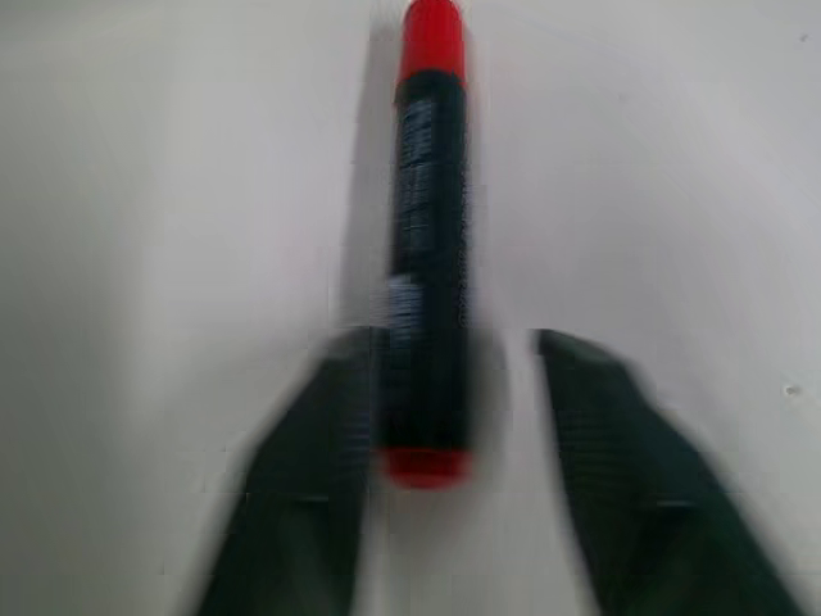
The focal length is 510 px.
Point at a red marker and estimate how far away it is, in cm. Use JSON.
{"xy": [423, 372], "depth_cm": 9.4}
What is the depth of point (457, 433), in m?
0.091
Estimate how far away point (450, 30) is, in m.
0.123
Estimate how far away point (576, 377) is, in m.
0.081
